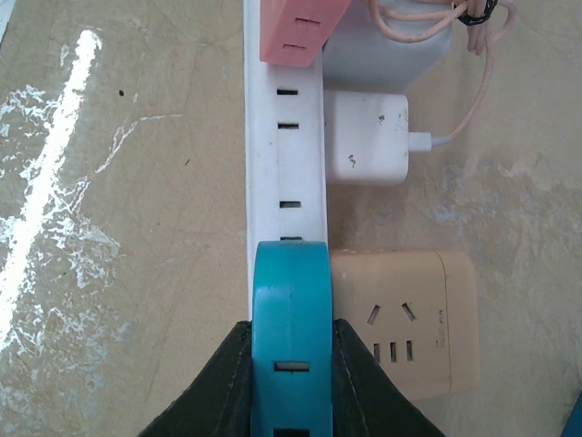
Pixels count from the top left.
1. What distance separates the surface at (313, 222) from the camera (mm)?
approximately 139 mm
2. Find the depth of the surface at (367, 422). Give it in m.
approximately 0.06 m
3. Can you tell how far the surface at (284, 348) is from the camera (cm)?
approximately 8 cm
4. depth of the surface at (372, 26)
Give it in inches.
approximately 6 in
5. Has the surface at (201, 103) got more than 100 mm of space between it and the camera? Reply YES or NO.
YES
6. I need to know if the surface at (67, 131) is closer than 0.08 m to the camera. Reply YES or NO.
NO
